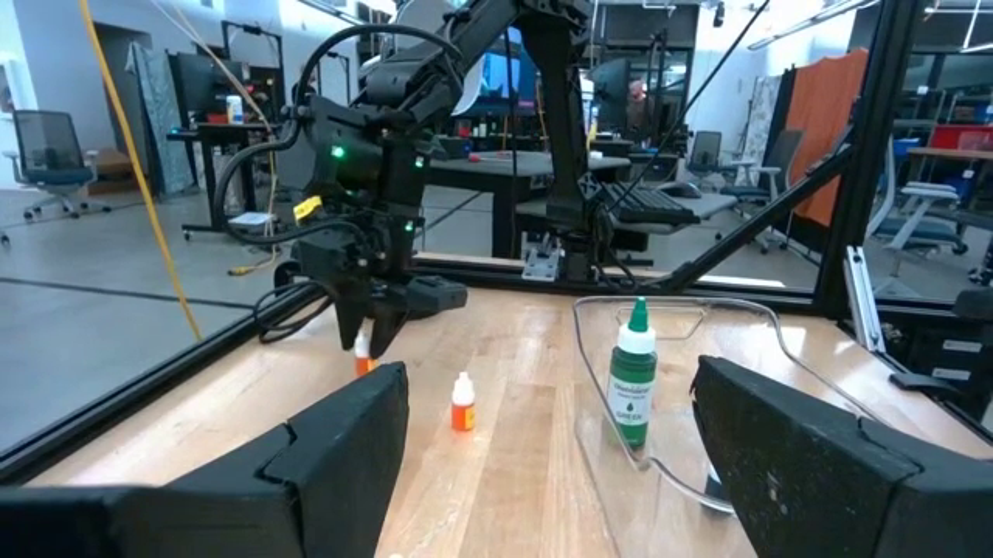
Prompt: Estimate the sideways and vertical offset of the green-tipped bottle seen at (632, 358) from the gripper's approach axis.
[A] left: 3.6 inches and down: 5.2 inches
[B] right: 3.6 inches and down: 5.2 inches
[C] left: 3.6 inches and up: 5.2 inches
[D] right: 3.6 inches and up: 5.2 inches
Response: B

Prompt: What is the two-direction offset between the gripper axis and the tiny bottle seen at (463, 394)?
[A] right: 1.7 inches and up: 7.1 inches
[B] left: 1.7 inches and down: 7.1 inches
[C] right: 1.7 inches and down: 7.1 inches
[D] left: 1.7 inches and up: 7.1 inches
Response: B

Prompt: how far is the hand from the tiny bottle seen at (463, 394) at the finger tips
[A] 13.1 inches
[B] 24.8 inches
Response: A

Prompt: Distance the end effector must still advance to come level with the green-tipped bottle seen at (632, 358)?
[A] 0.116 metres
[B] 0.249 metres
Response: B

